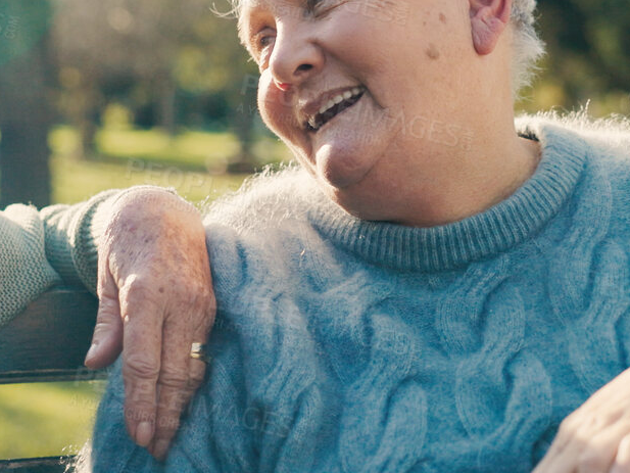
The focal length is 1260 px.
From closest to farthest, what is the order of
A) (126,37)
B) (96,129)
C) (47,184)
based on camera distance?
(47,184) → (126,37) → (96,129)

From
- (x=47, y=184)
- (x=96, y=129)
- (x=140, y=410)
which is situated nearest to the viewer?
(x=140, y=410)

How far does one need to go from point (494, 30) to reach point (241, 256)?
0.60m

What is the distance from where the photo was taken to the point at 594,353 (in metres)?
2.03

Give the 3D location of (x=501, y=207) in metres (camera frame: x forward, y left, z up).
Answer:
(2.16, -0.32, 0.05)

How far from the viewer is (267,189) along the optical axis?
95.0 inches

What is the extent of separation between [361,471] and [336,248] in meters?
0.45

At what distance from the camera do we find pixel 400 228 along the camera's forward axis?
220cm

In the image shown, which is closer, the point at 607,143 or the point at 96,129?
the point at 607,143

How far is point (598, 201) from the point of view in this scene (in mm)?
2198

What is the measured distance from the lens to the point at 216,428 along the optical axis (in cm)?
210

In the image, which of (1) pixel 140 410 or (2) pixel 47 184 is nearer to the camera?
(1) pixel 140 410

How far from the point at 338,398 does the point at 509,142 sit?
551 mm

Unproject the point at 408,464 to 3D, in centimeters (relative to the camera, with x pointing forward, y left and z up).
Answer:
(198, -15, -35)

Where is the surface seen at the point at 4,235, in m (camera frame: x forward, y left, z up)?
(2.29, 0.56, 0.00)

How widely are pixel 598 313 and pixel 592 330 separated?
0.10 ft

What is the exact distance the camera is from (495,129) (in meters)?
2.21

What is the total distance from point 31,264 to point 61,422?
4.92 m

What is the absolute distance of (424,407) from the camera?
2033mm

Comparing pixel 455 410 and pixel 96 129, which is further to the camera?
pixel 96 129

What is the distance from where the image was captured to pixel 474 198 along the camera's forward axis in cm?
219

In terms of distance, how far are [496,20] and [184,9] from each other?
2439cm

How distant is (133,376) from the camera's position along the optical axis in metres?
2.01
